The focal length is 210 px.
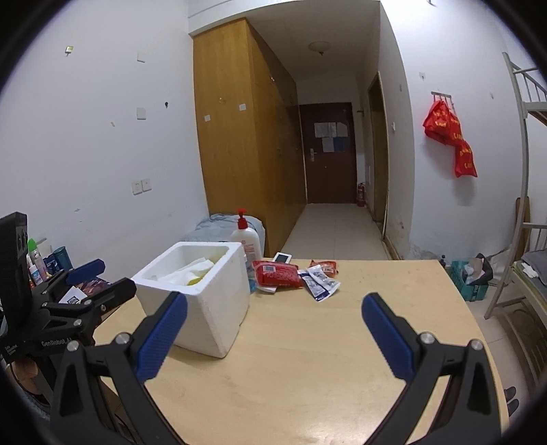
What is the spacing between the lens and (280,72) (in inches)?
90.96

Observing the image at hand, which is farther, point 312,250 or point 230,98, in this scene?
point 312,250

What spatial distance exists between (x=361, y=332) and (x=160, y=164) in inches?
62.20

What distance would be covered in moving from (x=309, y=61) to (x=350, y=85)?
1.170 meters

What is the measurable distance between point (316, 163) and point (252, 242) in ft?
12.217

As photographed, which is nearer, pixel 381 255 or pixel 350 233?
pixel 381 255

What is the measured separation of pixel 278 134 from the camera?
224.3 centimetres

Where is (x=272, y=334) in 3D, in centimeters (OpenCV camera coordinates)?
(-0.2, 20.2, 38.4)

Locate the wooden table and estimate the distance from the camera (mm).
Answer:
(307, 359), 318 mm

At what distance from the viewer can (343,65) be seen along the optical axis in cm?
247.0

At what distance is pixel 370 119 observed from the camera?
2506 mm

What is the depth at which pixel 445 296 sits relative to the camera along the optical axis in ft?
1.231

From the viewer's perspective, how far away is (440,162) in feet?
3.779

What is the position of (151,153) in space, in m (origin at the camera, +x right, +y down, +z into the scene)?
(-0.878, -0.572, 1.235)

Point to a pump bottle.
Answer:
(246, 239)

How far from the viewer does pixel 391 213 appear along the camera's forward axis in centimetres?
199.9

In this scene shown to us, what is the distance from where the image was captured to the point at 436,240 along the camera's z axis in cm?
137.2

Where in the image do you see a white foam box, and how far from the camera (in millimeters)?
[208,308], 292 millimeters

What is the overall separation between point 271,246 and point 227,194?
0.660 m

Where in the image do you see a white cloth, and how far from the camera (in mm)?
(191,269), 372 mm

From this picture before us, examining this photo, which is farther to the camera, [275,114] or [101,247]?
[275,114]
